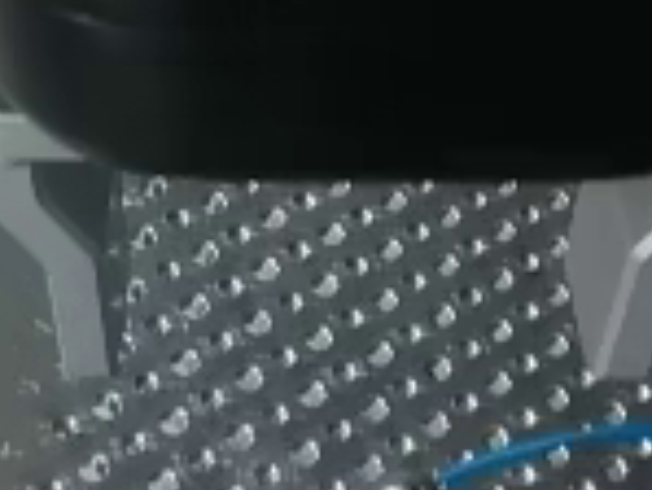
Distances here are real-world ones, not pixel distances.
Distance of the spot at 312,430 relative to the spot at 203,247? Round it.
I'd say 7 cm.
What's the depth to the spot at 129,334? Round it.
39 cm, roughly.
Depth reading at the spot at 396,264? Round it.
Close to 44 cm.
